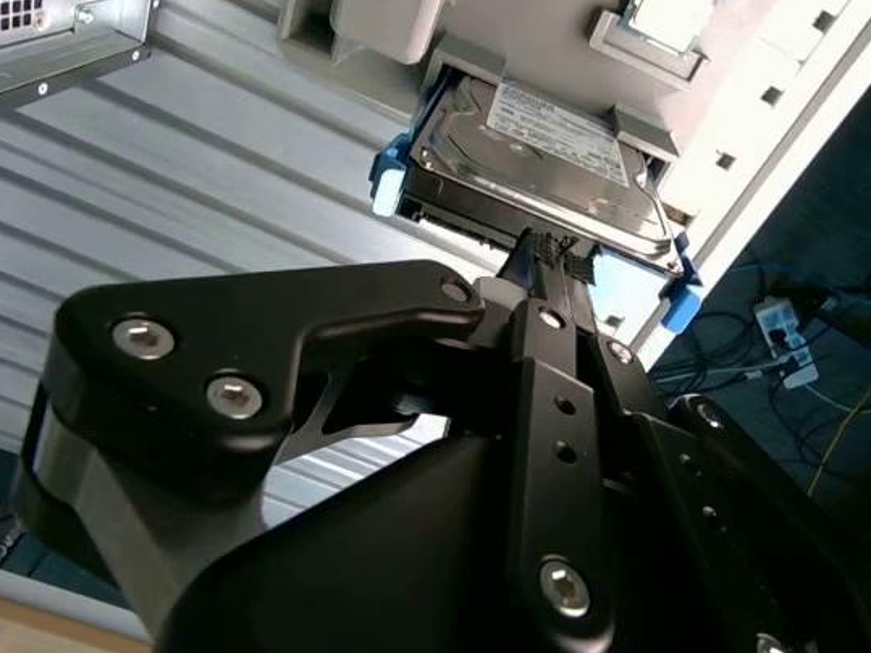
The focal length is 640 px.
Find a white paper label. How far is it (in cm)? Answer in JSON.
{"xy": [561, 133], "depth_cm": 27.4}
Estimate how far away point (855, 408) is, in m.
1.397
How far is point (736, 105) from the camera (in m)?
0.332
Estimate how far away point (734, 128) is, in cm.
33.8
